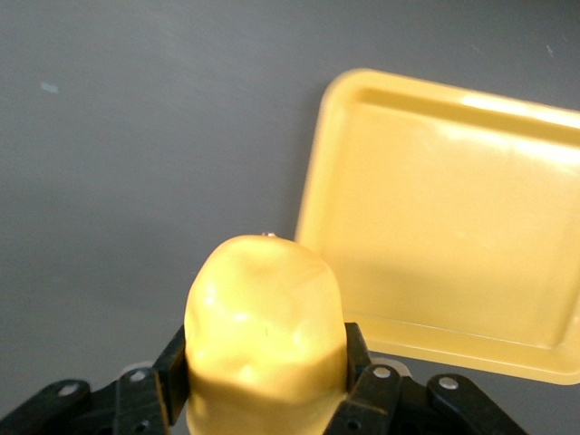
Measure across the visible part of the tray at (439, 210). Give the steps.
Actual size ≈ 26.4 cm
Edge pixels: (428, 360), (475, 92)
Size in the image = √((475 − 428)² + (360 − 92)²) = 272 px
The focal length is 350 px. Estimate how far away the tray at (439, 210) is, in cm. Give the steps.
Distance = focal length × actual size ÷ size in the image = 350 × 26.4 ÷ 272 = 34.0 cm
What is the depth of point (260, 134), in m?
0.347
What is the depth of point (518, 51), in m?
0.327
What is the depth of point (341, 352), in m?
0.127
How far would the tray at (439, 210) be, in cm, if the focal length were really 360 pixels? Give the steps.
Distance = focal length × actual size ÷ size in the image = 360 × 26.4 ÷ 272 = 34.9 cm
